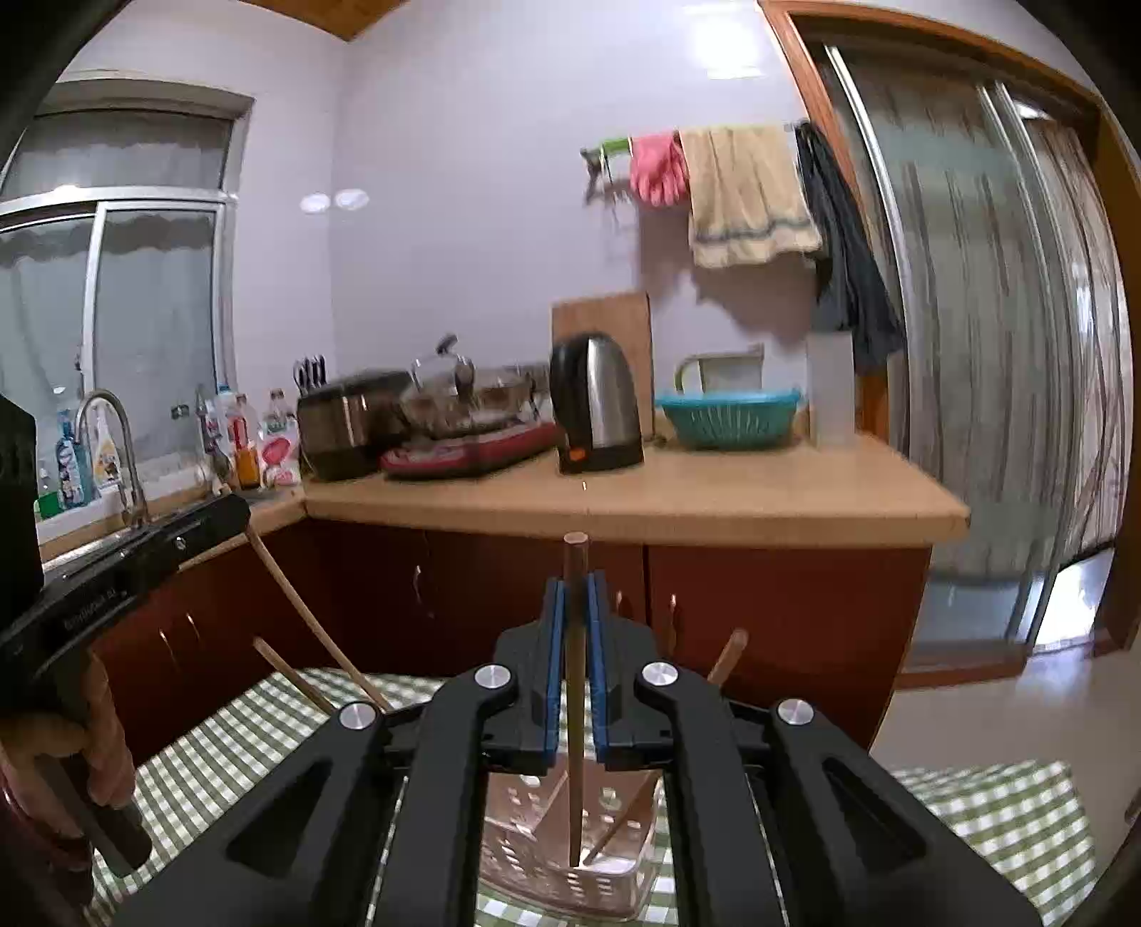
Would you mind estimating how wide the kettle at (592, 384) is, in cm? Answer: 13.6 cm
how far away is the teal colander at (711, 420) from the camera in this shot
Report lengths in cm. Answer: 73.4 cm
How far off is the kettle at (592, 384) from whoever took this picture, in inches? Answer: 26.3 in
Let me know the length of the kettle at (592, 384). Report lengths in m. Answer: 0.221 m
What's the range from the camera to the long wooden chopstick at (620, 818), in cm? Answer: 19.8 cm
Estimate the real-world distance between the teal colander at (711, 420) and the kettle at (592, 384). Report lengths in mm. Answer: 225 mm
